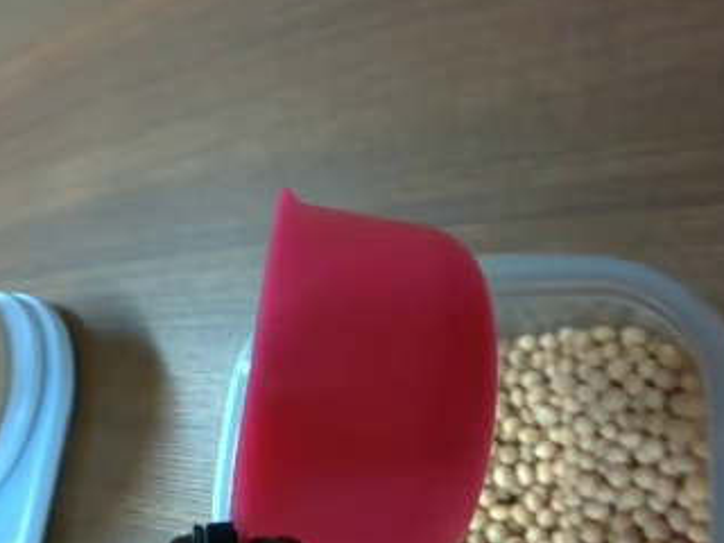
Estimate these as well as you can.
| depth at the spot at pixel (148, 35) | 52 cm |
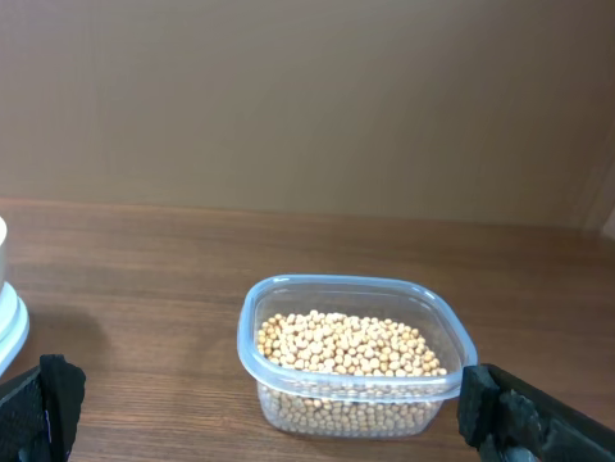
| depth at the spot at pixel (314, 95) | 57 cm |
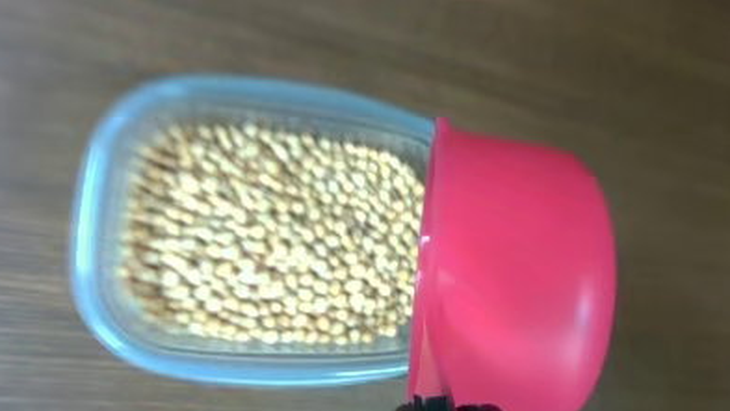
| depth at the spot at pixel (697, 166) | 42 cm |
